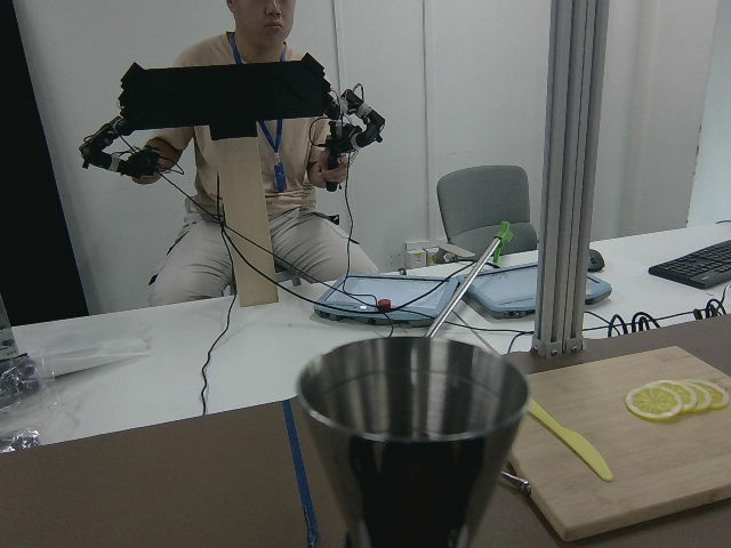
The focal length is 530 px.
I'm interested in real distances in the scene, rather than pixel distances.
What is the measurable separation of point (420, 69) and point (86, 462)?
7.701 ft

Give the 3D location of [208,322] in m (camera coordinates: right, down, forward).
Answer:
(-0.358, 0.103, 1.208)

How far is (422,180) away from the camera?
8.899 feet

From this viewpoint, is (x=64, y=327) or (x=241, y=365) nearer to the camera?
(x=241, y=365)

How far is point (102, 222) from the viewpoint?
2345mm

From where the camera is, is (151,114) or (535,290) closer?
(151,114)

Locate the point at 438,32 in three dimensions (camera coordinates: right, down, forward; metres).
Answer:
(0.339, -1.153, 2.502)

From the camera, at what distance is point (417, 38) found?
8.153ft

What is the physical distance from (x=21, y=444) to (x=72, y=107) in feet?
6.06

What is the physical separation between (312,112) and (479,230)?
1181mm

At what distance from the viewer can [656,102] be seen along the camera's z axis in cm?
240.4

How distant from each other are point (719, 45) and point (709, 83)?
15.0 centimetres

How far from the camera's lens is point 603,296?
3.808 feet

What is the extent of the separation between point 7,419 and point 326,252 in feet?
2.90

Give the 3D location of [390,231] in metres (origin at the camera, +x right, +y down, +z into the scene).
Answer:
(0.124, -0.238, 2.752)

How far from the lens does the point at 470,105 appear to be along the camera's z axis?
8.735 ft

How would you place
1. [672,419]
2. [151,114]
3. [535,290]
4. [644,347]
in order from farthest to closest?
[535,290] → [151,114] → [644,347] → [672,419]

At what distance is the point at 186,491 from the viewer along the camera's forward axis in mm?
555

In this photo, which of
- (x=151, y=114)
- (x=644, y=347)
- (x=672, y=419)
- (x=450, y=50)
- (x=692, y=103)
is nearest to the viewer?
(x=672, y=419)

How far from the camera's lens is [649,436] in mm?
565

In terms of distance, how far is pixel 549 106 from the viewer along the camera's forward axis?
2.150 feet

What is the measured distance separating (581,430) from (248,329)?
0.77m

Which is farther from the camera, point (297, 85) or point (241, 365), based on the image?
point (297, 85)
